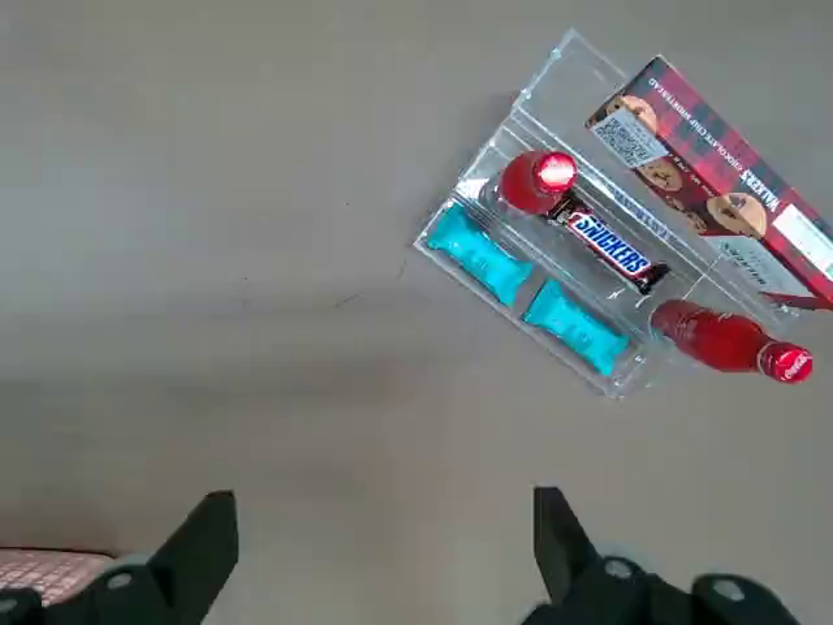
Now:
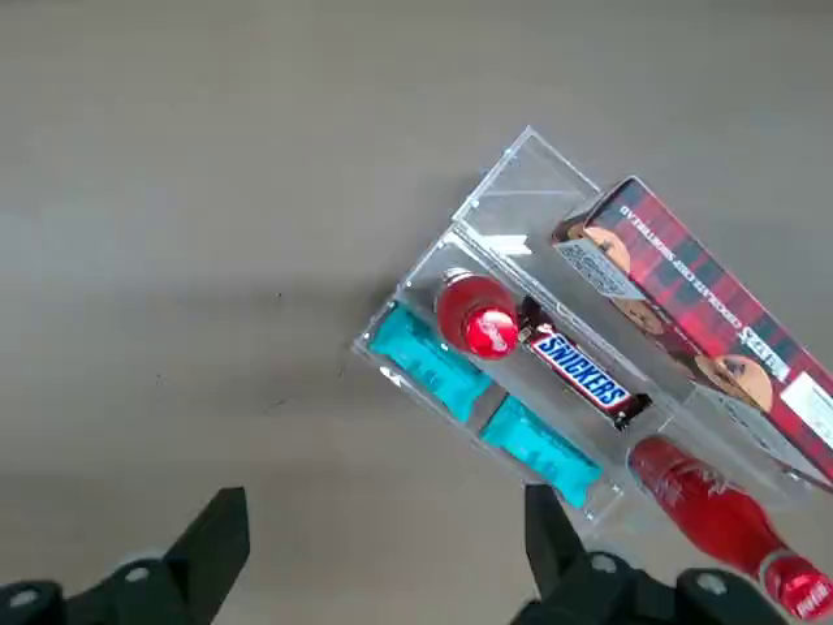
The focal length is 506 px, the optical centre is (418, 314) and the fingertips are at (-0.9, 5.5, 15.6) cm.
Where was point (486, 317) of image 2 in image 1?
[549, 170]
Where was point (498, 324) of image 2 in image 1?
[560, 175]
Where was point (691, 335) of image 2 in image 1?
[704, 178]
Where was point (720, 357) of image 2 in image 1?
[726, 194]
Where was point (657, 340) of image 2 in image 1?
[675, 198]
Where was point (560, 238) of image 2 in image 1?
[597, 119]
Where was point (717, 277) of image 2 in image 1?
[723, 131]
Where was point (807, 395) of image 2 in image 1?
[793, 221]
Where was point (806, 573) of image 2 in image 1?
[790, 350]
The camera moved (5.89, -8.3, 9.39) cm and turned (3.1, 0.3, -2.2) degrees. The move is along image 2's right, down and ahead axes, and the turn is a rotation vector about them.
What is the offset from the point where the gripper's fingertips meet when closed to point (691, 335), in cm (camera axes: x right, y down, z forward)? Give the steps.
Match in image 1: (704, 178)
Lens distortion: small
Without the rotation = (704, 178) rotated by (-3.1, -0.3, 2.2) degrees = (701, 218)
Parallax in y = 218 - 335 = -117 px
Pixels from centre = 218 - 314 = -96 px
Depth = (focal length × move down - pixels from centre × move ahead) / parallax = (506 × (-8.3) - (-96) × 9.39) / (-117) = (-4199.8 - (-901.44)) / (-117) = -3298.36 / (-117) = 28.2 cm
Right of the camera ≈ 15.4 cm
Down from the camera ≈ 1.1 cm
Offset = (right, down, depth) - fingertips = (15.4, 1.1, 28.2) - (-0.9, 5.5, 15.6) = (16.3, -4.4, 12.6) cm
If I closed now, would that point be between the fingertips? no
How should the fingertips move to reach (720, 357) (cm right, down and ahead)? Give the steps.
Match in image 1: (726, 194)
Lens distortion: small
Without the rotation = (726, 194) rotated by (-3.1, -0.3, 2.2) degrees = (723, 235)
Parallax in y = 235 - 357 = -122 px
Pixels from centre = 235 - 314 = -79 px
Depth = (focal length × move down - pixels from centre × move ahead) / parallax = (506 × (-8.3) - (-79) × 9.39) / (-122) = (-4199.8 - (-741.81)) / (-122) = -3457.99 / (-122) = 28.3 cm
Right of the camera ≈ 17.1 cm
Down from the camera ≈ 2.4 cm
Offset = (right, down, depth) - fingertips = (17.1, 2.4, 28.3) - (-0.9, 5.5, 15.6) = (18.0, -3.1, 12.7) cm
If I closed now, would that point be between the fingertips? no
